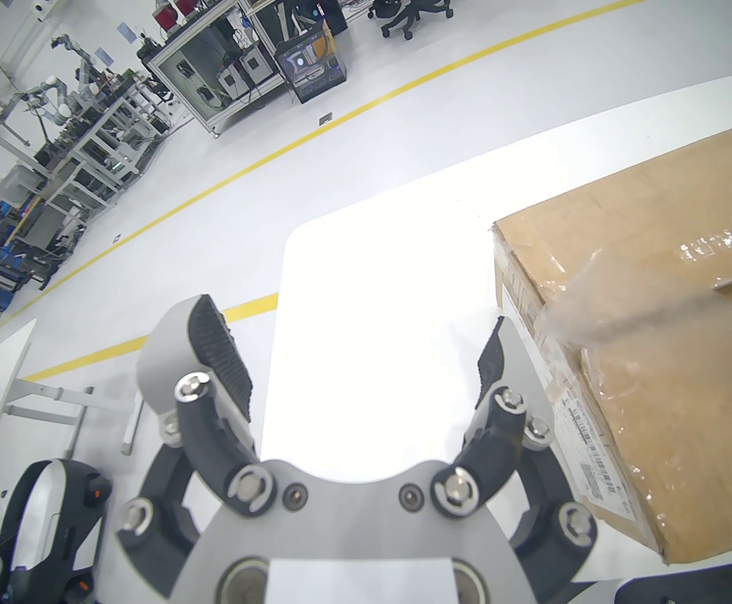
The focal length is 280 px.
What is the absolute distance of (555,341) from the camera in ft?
0.601

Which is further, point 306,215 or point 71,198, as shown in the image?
point 71,198

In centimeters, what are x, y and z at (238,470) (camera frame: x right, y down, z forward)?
(-3.0, 4.3, 6.8)

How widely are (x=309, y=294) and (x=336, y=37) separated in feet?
12.299

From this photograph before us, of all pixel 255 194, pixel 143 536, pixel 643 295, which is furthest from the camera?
pixel 255 194

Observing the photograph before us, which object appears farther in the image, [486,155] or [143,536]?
[486,155]

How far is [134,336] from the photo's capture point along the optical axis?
1.858 m

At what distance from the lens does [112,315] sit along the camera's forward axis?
2.152 m

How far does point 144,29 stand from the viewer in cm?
411.1

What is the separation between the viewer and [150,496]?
0.229 ft

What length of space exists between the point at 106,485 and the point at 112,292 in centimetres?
173.3

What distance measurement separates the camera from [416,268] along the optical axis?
44.6 centimetres

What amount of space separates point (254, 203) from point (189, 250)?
0.640m

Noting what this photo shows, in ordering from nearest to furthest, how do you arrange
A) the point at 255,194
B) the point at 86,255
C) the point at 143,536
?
the point at 143,536 → the point at 255,194 → the point at 86,255

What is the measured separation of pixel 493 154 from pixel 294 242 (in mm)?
426

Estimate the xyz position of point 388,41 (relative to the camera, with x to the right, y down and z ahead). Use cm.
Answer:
(28.6, -231.5, 227.9)

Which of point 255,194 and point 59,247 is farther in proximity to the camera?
point 59,247

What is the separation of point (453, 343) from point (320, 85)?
2.763 metres

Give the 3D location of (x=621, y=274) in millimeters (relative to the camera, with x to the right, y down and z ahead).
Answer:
(181, -20, 175)

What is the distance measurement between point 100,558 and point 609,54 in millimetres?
3604

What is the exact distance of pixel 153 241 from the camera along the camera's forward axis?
2.443m

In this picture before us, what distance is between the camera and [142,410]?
1.471m

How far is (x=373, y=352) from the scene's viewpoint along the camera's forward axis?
0.412m
